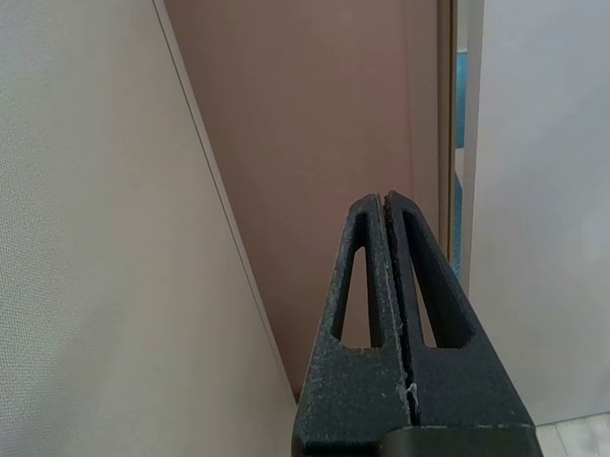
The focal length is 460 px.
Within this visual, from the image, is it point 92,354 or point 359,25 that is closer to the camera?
point 92,354

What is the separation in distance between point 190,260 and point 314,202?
28.4cm

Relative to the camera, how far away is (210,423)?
415mm

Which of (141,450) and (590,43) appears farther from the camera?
(590,43)

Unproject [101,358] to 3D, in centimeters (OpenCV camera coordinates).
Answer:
(-11.6, 7.5, 27.2)

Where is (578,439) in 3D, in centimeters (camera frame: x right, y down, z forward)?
(47.3, 36.7, 74.8)

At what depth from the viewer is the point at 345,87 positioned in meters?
0.569

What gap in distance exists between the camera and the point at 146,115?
1.224 feet

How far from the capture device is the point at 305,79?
0.565 meters

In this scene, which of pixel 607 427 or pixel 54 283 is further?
pixel 607 427

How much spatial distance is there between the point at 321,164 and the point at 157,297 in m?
0.343

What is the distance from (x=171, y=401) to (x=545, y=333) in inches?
21.28

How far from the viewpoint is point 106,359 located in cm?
27.6

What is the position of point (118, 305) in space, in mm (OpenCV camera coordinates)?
(-117, 48, 296)

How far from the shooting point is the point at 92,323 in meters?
0.269

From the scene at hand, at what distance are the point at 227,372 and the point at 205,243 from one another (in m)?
0.137

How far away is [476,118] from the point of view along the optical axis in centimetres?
45.2

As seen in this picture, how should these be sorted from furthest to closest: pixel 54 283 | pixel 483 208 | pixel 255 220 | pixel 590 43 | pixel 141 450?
pixel 255 220
pixel 483 208
pixel 590 43
pixel 141 450
pixel 54 283

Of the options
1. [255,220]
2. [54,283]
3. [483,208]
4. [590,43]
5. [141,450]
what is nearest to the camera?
[54,283]

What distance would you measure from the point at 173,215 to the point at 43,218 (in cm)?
15.6

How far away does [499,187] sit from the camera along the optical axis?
0.497 meters

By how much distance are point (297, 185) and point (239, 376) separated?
27.3 cm

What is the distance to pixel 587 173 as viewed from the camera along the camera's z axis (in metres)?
0.485
